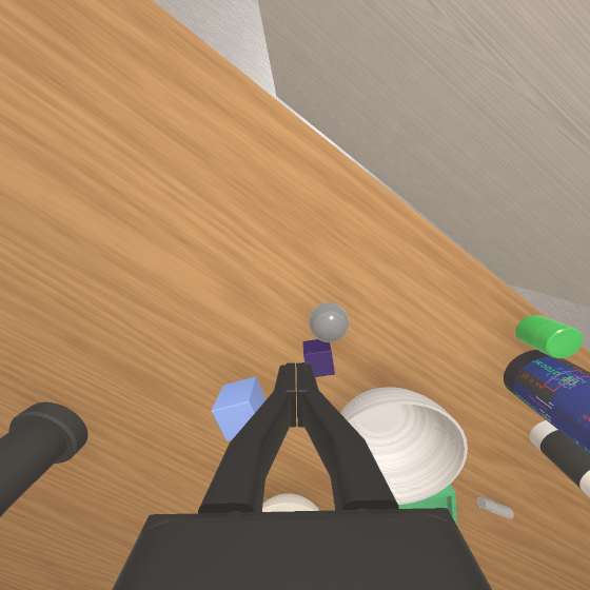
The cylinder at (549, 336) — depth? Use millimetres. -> Approx. 236 mm
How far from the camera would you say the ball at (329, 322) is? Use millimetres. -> Approx. 231 mm
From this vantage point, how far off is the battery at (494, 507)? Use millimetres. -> Approx. 339 mm
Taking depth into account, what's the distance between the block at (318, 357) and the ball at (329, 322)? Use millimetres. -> Approx. 48 mm
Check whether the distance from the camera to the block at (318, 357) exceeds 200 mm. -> Yes
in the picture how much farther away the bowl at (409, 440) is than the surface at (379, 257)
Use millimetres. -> Approx. 54 mm
